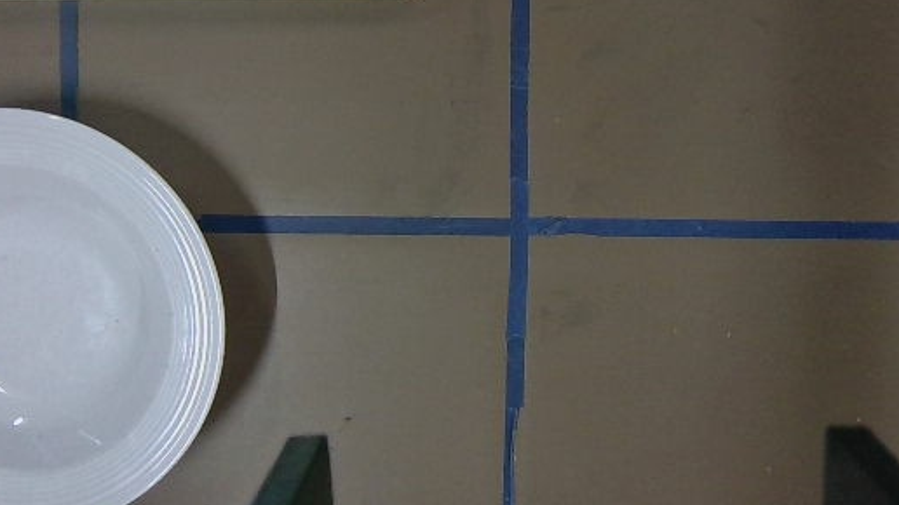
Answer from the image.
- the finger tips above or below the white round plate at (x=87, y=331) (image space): below
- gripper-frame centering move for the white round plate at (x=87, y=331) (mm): 242 to the left, 61 down
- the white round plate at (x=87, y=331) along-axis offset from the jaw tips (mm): 270
